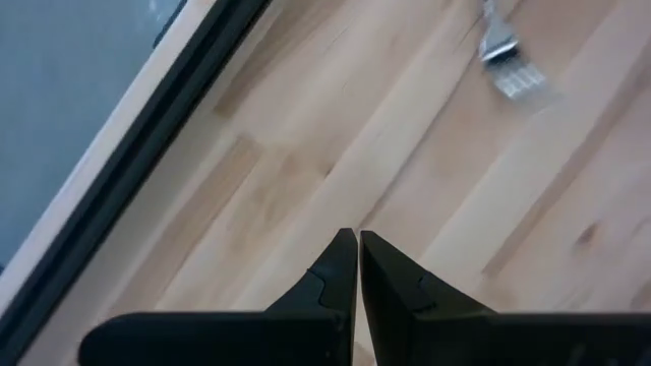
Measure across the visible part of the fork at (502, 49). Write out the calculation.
True size ≈ 2.9 cm
Edges: (482, 62), (518, 39)
Size in the image = √((518 − 482)² + (62 − 39)²) = 43 px
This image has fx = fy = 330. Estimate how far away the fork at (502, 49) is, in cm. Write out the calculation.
Distance from the camera = focal length × true size ÷ size in the image = 330 × 2.9 ÷ 43 = 22.3 cm
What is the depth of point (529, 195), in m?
0.234
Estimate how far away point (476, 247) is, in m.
0.237
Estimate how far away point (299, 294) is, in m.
0.064
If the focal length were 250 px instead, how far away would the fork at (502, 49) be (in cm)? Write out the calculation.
Distance from the camera = focal length × true size ÷ size in the image = 250 × 2.9 ÷ 43 = 16.9 cm
